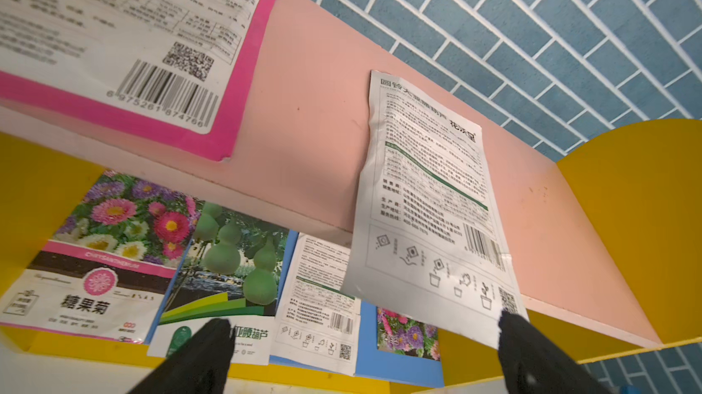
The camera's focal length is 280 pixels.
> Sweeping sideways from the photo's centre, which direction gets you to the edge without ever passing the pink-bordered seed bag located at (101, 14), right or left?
right
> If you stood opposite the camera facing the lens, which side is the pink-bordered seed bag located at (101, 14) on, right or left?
right
